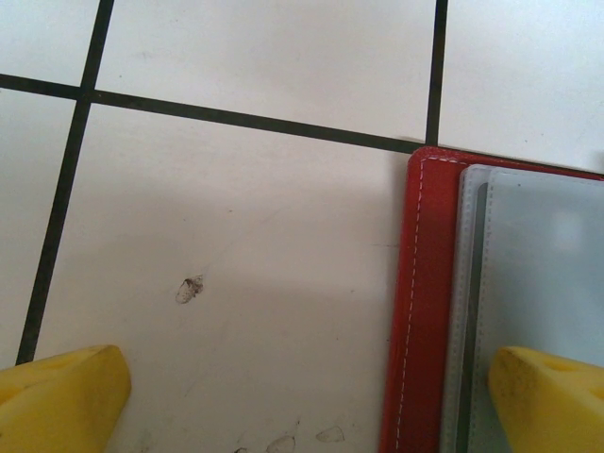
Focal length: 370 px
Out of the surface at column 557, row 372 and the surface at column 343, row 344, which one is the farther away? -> The surface at column 343, row 344
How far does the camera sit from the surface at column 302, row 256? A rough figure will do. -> 103 mm
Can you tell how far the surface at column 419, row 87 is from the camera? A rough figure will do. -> 113 mm
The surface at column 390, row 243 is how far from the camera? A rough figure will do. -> 106 mm
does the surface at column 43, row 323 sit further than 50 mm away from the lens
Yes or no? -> Yes
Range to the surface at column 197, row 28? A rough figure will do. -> 108 mm
